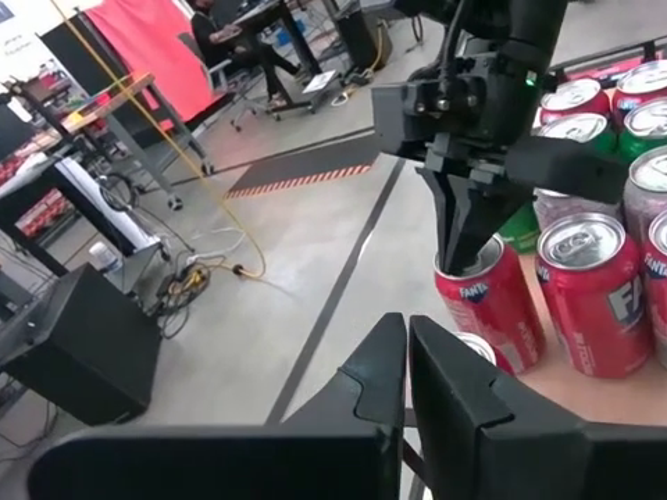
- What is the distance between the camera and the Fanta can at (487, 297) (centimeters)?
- 31.3 cm
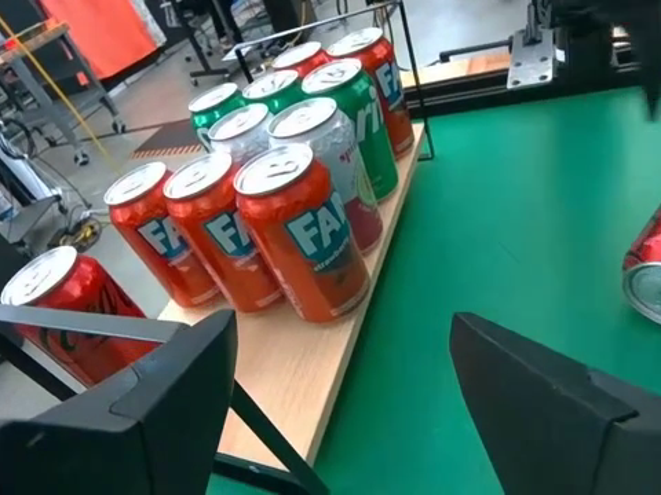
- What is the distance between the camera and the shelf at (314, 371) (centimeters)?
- 30.5 cm
